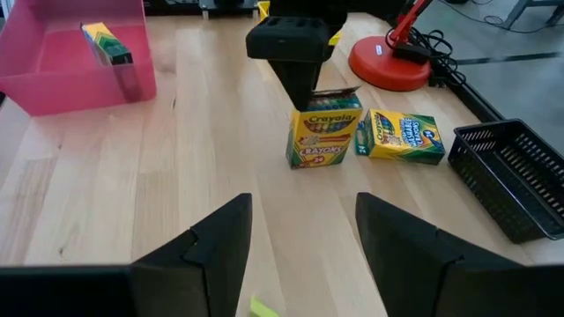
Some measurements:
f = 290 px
What advance is still needed to bring the fingertips level with the green-and-yellow cardboard crayon box at x=398, y=136, in centimeters? 27.6 cm
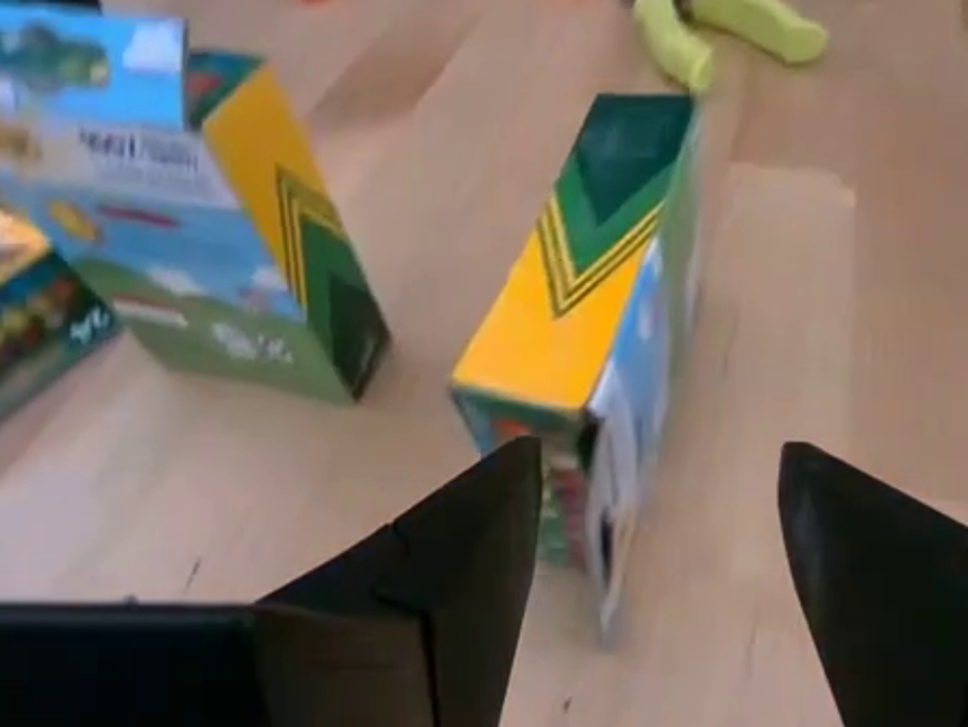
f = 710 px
What advance is still needed to bring the fingertips level with the green-and-yellow cardboard crayon box at x=133, y=133, in centimeters? 5.1 cm
